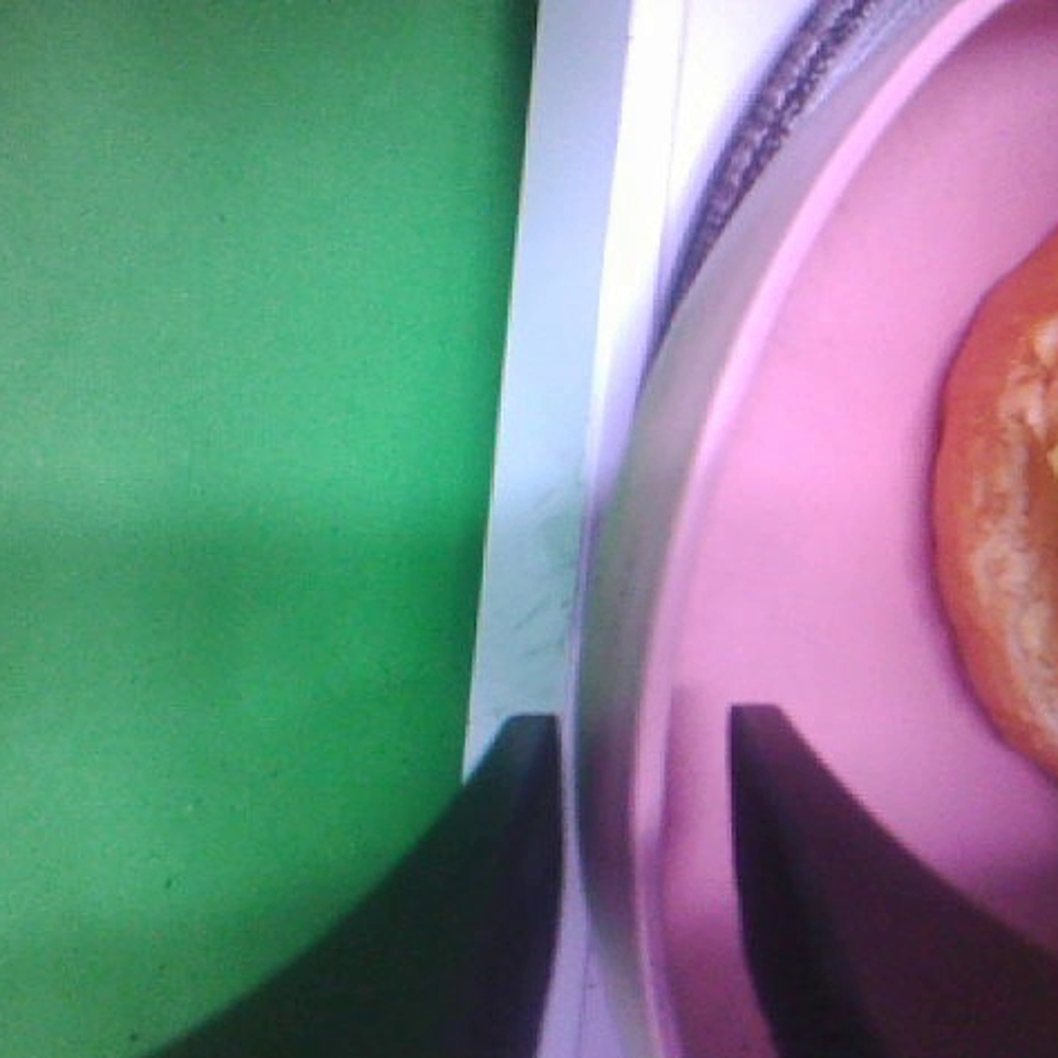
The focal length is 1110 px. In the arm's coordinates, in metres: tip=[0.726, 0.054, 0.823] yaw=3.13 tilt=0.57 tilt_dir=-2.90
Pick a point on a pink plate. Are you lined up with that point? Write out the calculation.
Pink plate: at (761, 560)
Spot straight below the gripper: (620, 773)
Error right in the image ≈ 0.036 m
Error up in the image ≈ 0.014 m
Image right, in the arm's axes = (cos(yaw), sin(yaw)) = (cos(3.13), sin(3.13)) = (-1.000, 0.012)
Image up, in the arm's axes = (-sin(yaw), cos(yaw)) = (-0.012, -1.000)
Move = error right * image right + error up * image up = 0.036 * (-1.000, 0.012) + 0.014 * (-0.012, -1.000) = (-0.036, -0.014) m
New position = tip + move = (0.726, 0.054) + (-0.036, -0.014) = (0.690, 0.040) m
Length of the move = sqrt((-0.036)^2 + (-0.014)^2) = 0.039 m
Lined up (within 0.02 m)? 0.039 >= 0.02, so no
